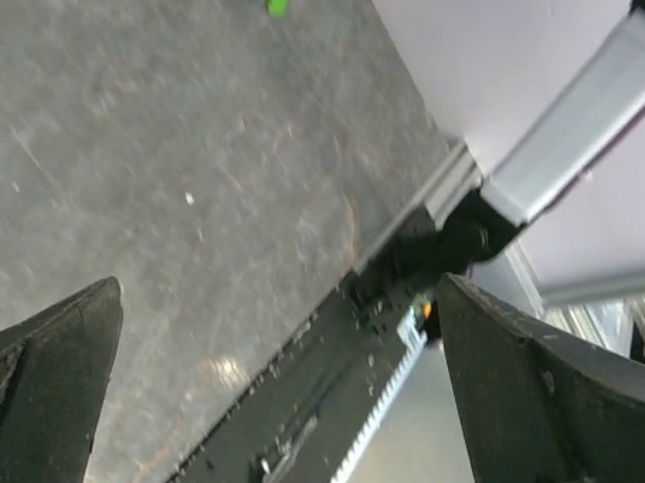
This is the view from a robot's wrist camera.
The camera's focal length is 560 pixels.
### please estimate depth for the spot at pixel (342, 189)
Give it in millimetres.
It's about 605 mm away.

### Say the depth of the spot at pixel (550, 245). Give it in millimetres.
The camera is 874 mm from the spot at pixel (550, 245).

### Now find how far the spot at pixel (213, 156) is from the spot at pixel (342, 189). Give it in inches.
It comes to 6.9 in.

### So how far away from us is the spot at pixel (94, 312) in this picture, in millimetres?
That's 125 mm.

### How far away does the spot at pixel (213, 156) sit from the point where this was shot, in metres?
That's 0.476 m.

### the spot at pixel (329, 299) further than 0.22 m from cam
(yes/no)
Yes.

